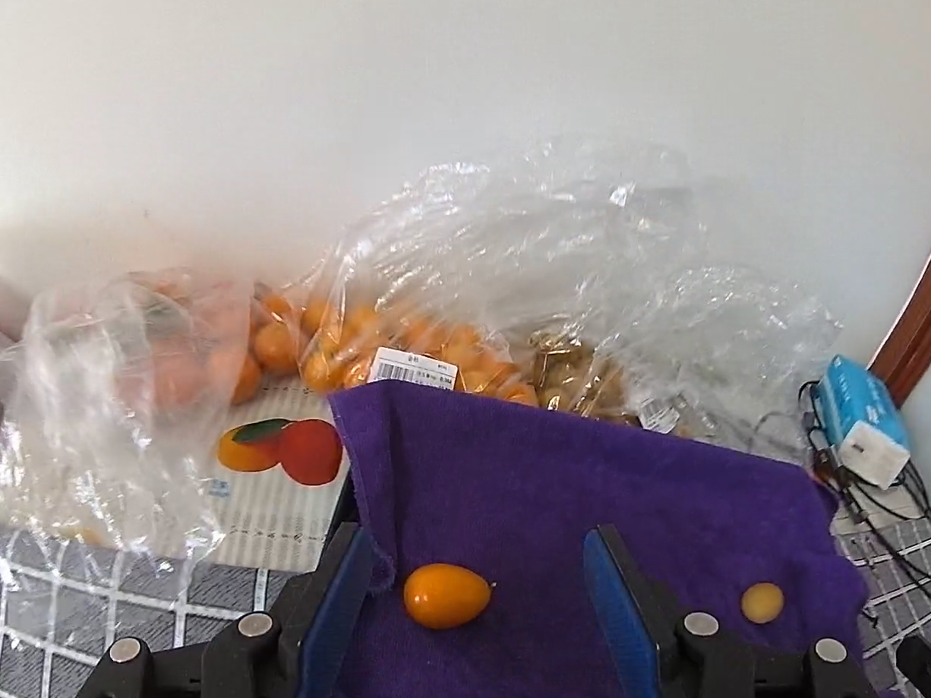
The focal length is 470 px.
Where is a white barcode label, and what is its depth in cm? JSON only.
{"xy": [394, 364], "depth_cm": 29.9}
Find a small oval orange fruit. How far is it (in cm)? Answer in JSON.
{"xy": [445, 595], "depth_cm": 20.3}
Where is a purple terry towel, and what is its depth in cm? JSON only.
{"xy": [495, 488], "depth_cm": 28.1}
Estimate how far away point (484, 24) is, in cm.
23.6
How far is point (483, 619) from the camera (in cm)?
22.1
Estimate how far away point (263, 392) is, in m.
0.309
